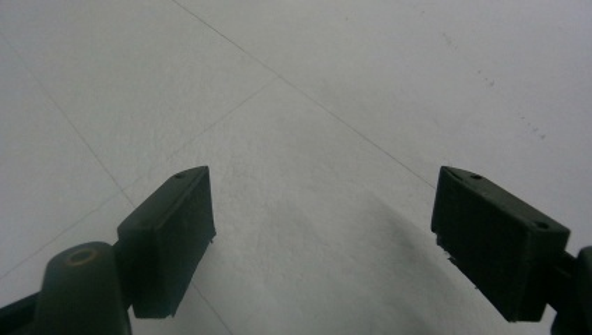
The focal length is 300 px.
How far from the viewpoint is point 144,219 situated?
0.213 ft

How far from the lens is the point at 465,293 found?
11.1 cm

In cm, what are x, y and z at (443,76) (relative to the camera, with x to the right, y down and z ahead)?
(7.9, -4.9, 16.2)

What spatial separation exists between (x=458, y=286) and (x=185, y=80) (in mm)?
161

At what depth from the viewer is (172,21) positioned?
0.19 meters

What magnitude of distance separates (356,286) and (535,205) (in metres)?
0.08

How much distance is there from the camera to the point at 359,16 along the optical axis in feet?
0.61

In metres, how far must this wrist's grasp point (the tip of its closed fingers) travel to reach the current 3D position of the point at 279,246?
0.03

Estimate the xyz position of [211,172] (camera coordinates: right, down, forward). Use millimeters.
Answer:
(-38, 2, 138)

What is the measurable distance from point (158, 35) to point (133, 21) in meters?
0.02

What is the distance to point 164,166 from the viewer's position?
140 mm

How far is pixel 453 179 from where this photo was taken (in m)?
0.09

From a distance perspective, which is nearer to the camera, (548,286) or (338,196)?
(548,286)

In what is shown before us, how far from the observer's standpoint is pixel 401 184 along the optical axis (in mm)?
132

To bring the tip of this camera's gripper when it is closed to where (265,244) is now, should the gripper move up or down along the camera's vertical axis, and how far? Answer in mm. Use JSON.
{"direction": "down", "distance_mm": 24}

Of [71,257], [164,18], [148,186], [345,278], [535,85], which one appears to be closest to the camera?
[71,257]

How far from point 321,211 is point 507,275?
0.07m

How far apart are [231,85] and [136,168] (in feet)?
0.21

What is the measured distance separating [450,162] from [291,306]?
93 mm

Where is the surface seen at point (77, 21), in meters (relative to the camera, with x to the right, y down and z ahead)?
(-0.139, -0.093, 0.191)

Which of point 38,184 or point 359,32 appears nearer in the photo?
point 38,184

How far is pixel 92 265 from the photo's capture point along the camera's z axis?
0.190ft

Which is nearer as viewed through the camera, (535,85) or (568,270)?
(568,270)

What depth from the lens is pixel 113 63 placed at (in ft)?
0.57

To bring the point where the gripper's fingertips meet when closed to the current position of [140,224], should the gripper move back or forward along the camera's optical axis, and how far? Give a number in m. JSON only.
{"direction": "back", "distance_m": 0.049}

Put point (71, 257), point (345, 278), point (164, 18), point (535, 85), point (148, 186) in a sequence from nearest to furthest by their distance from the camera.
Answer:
point (71, 257)
point (345, 278)
point (148, 186)
point (535, 85)
point (164, 18)

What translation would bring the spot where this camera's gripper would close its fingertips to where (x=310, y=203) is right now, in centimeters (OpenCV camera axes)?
(-0.2, 0.9, 1.7)
